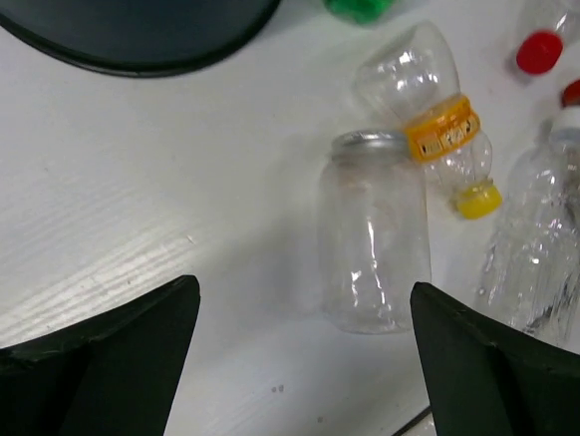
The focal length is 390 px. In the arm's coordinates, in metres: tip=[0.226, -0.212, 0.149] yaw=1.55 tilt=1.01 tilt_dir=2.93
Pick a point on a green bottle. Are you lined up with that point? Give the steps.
Green bottle: pixel (360, 14)
Spot straight below the gripper: (256, 285)
Offset right in the image ≈ 0.074 m
Offset up in the image ≈ 0.209 m
Image right, in the arm's axes = (cos(yaw), sin(yaw)) = (cos(1.55), sin(1.55)) = (0.021, 1.000)
Image up, in the arm's axes = (-sin(yaw), cos(yaw)) = (-1.000, 0.021)
Move = offset right × image right + offset up × image up = 0.074 × (0.021, 1.000) + 0.209 × (-1.000, 0.021) = (-0.207, 0.078) m
New position = tip + move = (0.226, -0.212) + (-0.207, 0.078) = (0.019, -0.134) m
Distance to move = √((-0.207)² + 0.078²) = 0.221 m
Lined up (within 0.02 m)? 0.221 ≥ 0.02, so no
